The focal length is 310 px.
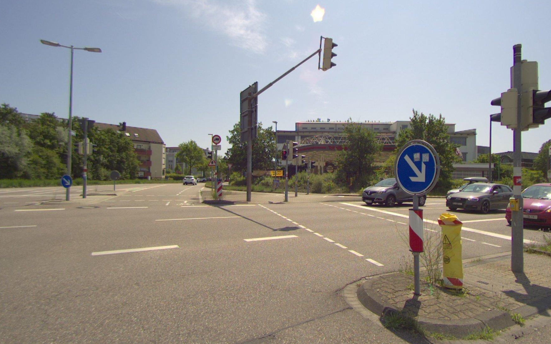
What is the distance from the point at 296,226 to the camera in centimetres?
886

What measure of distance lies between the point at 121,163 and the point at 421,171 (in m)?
66.9

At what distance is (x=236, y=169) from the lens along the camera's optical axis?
46384mm

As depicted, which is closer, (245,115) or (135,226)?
(135,226)

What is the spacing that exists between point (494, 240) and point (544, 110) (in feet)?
12.4

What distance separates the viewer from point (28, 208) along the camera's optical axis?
35.6ft

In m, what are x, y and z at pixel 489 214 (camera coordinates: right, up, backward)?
(9.20, -1.76, -12.97)

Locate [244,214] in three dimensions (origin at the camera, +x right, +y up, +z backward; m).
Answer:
(-1.10, -1.44, -11.00)

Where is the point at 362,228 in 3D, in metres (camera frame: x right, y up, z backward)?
(2.53, -1.57, -8.90)

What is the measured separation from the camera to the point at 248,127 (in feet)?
57.9

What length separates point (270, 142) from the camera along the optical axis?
42527 mm

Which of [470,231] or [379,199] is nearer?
[470,231]

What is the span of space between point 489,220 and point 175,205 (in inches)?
480

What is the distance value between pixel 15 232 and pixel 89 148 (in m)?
11.2

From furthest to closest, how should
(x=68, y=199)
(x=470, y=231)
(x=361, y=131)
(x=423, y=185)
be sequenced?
(x=361, y=131) → (x=68, y=199) → (x=470, y=231) → (x=423, y=185)

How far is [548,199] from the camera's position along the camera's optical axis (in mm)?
9995

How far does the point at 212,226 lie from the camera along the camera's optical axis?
28.3 ft

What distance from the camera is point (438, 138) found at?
121ft

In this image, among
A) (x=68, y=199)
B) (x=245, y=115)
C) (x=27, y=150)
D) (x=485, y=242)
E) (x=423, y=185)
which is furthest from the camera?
(x=27, y=150)

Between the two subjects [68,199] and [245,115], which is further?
[245,115]

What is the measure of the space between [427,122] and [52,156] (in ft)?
166

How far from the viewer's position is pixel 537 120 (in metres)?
4.93

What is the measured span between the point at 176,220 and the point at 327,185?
24204mm
